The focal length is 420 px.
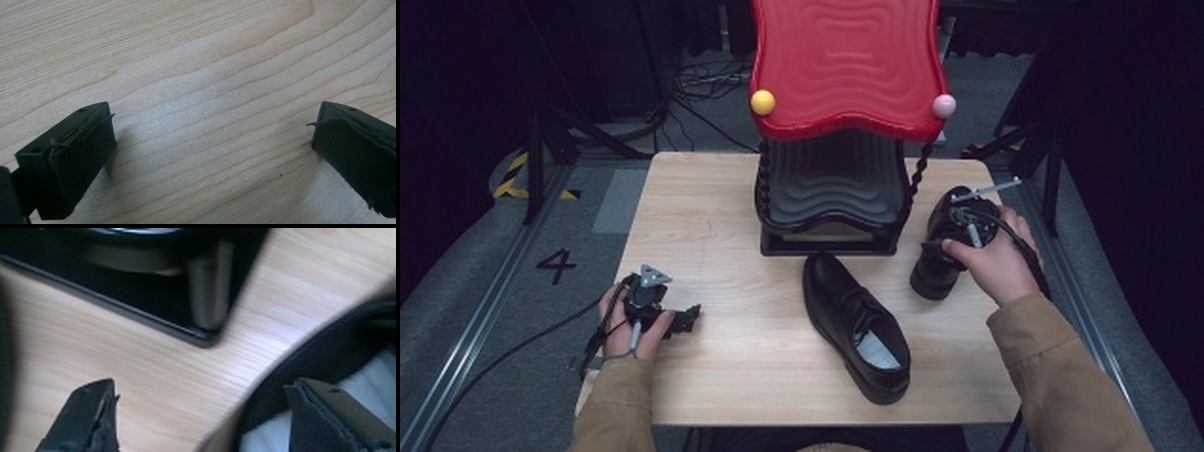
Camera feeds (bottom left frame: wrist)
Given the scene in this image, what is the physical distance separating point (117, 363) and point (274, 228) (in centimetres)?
12.9

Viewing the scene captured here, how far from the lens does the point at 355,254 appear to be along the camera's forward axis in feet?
0.86

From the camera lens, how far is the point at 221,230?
0.16m

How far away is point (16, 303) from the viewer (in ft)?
0.85

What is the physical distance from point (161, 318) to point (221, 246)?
8.1 cm

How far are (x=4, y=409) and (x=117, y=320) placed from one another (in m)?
0.08

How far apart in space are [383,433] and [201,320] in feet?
0.52

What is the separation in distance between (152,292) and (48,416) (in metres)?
0.09

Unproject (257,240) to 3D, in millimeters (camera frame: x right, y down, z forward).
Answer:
(36, -60, 264)

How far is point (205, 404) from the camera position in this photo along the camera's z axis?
23.0 centimetres

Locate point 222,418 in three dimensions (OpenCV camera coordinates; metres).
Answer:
(0.013, 0.043, 0.226)

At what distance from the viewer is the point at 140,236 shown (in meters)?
0.15

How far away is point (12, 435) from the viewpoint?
0.743ft

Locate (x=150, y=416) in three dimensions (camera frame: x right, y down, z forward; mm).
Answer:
(-27, 43, 228)

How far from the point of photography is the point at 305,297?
252 mm

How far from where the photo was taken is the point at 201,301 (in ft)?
0.69

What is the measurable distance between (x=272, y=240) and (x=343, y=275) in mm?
47

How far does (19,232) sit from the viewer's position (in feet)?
0.88
